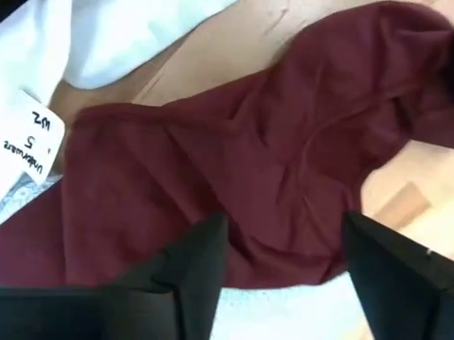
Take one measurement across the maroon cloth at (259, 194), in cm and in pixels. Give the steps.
True span: about 13.0 cm
Edge pixels: (218, 86), (294, 284)
Span in pixels = sqrt((294 - 218)^2 + (284 - 86)^2) = 212 px
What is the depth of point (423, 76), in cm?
19.4
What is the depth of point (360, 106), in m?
0.20
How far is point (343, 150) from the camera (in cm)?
20.4
